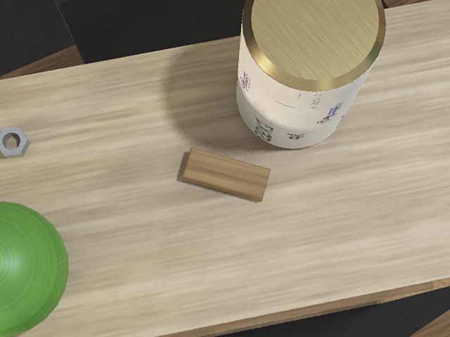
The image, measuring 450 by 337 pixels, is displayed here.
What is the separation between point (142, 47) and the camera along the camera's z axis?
913mm

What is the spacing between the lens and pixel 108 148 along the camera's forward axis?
49.6cm

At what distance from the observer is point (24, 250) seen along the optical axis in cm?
42.2

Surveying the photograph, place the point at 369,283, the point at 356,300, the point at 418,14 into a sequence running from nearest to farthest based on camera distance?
the point at 369,283 → the point at 418,14 → the point at 356,300

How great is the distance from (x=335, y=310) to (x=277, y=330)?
0.08 m

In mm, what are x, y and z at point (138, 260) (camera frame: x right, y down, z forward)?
(-49, 52, 483)

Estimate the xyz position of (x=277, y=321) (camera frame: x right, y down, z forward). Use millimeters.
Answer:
(68, 198, 1092)

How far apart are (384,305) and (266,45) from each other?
79.3 cm

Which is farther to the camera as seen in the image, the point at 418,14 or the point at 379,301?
the point at 379,301

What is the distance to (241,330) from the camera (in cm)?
108.9

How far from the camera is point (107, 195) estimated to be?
19.29 inches

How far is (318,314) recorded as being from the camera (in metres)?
1.09

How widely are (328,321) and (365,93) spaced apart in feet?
2.15

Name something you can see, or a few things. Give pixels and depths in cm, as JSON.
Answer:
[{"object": "nut", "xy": [20, 149], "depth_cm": 48.6}]

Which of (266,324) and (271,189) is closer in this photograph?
(271,189)

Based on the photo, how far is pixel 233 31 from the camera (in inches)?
41.02

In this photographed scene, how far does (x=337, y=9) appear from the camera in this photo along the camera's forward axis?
0.39 metres

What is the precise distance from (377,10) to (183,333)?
1.534ft
